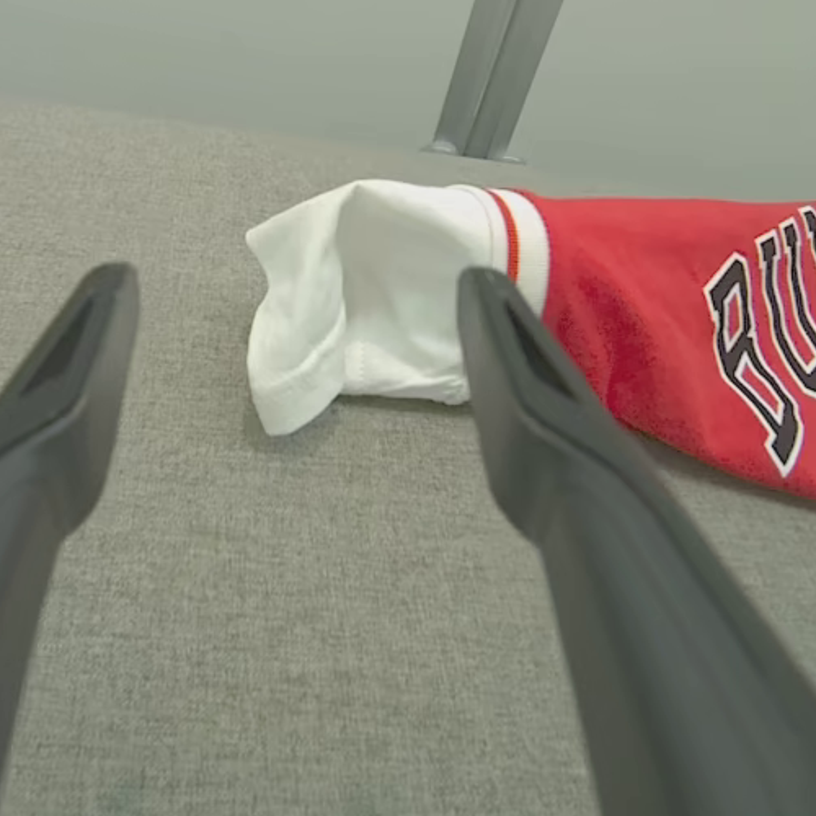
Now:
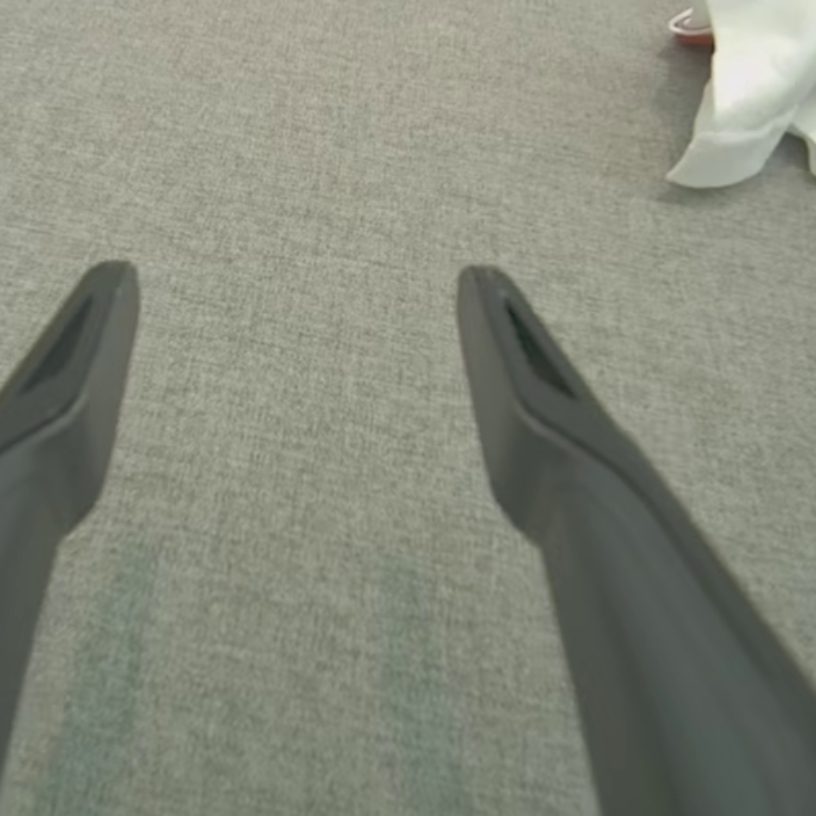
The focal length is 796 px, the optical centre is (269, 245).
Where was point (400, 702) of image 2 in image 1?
out of view
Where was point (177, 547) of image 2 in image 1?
out of view
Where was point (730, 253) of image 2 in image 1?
[462, 566]
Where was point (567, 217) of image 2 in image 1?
[310, 551]
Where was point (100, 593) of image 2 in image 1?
out of view
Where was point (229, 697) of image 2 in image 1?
out of view
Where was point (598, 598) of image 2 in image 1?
on the gripper
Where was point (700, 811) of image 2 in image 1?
on the gripper
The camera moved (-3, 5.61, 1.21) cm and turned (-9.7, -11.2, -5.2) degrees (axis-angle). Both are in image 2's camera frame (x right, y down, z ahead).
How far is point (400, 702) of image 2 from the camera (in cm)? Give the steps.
In image 1: out of view, so can't triangulate
Estimated depth ≈ 13.5 cm
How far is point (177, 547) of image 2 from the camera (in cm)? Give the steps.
In image 1: out of view, so can't triangulate
Estimated depth ≈ 14.8 cm
